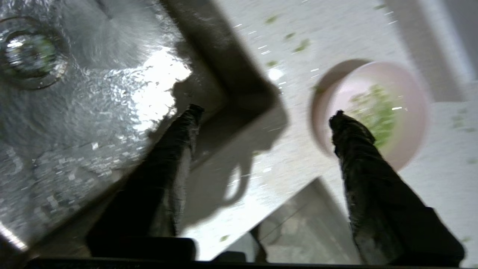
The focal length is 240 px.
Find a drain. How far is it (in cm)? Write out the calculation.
Location: (34, 49)
Endpoints: (33, 19), (33, 88)
Apparent size = 88 - 19 = 69 px
True size ≈ 11.4 cm
Depth = focal length · true size / apparent size = 240 · 11.4 / 69 = 39.7 cm
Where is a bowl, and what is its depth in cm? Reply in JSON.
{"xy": [402, 83], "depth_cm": 27.4}
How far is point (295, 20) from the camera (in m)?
0.27
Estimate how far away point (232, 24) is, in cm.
25.9
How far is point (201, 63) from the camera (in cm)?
44.5
